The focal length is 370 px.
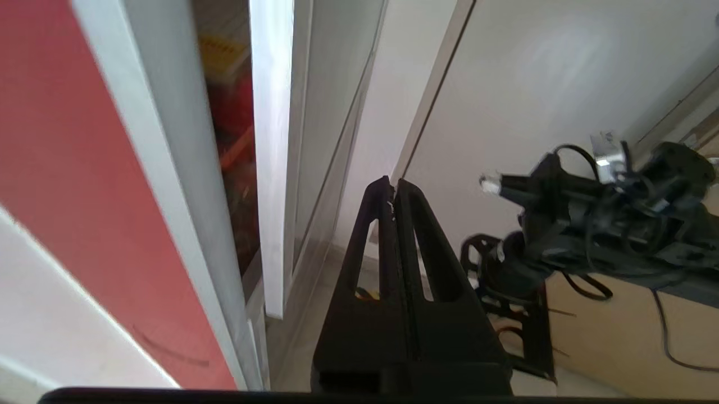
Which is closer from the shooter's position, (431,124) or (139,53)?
(139,53)

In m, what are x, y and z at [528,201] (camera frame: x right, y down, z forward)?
(0.200, -0.006, 0.435)

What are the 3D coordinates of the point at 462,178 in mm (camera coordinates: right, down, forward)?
(298, -86, 1087)

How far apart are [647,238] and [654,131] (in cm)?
56.5

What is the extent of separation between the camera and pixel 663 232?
402 mm

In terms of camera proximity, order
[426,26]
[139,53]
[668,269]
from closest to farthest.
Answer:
[139,53], [668,269], [426,26]

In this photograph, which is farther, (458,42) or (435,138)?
(435,138)

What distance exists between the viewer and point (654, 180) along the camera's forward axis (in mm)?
372

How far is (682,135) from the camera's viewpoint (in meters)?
0.777

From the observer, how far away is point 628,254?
1.426ft

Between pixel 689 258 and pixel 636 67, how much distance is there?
1.676ft

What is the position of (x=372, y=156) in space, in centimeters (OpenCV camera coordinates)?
(3.1, -15.0, 108.0)

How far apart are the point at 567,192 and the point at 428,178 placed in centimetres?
70.6

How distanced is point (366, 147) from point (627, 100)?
0.630 m

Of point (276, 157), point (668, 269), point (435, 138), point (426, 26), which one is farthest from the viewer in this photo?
point (435, 138)

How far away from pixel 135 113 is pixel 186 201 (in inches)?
2.36

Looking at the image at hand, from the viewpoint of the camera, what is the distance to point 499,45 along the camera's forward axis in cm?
76.7

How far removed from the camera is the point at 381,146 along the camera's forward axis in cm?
105.2

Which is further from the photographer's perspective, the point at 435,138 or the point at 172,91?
the point at 435,138

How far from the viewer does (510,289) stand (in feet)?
1.820

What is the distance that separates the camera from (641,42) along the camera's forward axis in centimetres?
70.0

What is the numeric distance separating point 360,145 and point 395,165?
0.128 meters

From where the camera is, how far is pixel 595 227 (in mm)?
424
